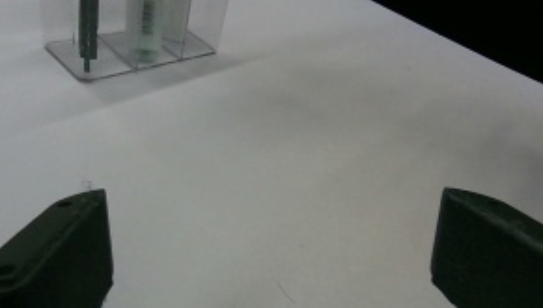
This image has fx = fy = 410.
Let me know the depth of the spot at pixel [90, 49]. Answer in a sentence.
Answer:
Judging by eye, the spot at pixel [90, 49] is 10.0 in from the camera.
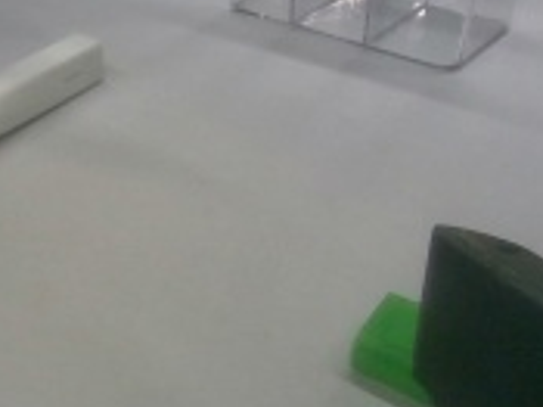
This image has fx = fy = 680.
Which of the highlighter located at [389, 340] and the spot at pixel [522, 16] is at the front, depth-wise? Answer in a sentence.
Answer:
Of the highlighter located at [389, 340] and the spot at pixel [522, 16], the lower depth value goes to the highlighter located at [389, 340].
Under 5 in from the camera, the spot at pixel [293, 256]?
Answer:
no
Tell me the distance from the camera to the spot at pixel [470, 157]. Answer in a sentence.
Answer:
The camera is separated from the spot at pixel [470, 157] by 10.6 in.
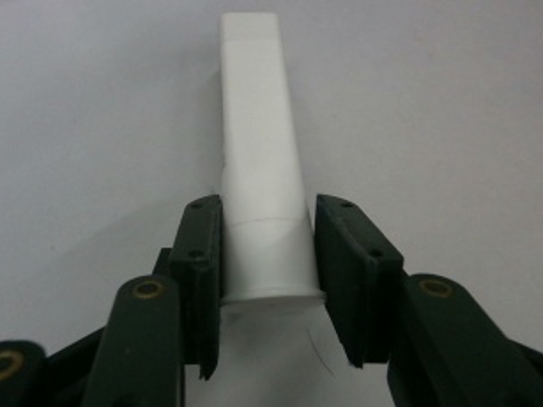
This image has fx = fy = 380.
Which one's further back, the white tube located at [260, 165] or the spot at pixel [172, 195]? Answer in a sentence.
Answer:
Looking at the white tube located at [260, 165] and the spot at pixel [172, 195], the one further back is the spot at pixel [172, 195].
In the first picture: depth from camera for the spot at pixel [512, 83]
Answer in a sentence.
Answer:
The photo places the spot at pixel [512, 83] at a depth of 19.5 in.
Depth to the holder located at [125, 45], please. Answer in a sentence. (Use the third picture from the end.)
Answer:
The holder located at [125, 45] has a depth from the camera of 10.7 in.
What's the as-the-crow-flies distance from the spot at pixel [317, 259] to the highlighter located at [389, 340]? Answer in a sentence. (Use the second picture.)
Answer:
From the spot at pixel [317, 259] to the highlighter located at [389, 340] it is 1.9 in.
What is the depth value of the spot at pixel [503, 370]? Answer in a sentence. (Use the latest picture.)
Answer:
The camera sees the spot at pixel [503, 370] at a depth of 1.9 in.
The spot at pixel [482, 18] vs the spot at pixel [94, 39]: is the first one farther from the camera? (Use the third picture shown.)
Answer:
yes
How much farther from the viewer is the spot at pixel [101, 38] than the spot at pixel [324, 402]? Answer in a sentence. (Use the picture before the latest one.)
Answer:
The spot at pixel [101, 38] is more remote from the camera than the spot at pixel [324, 402] by 6.4 in.
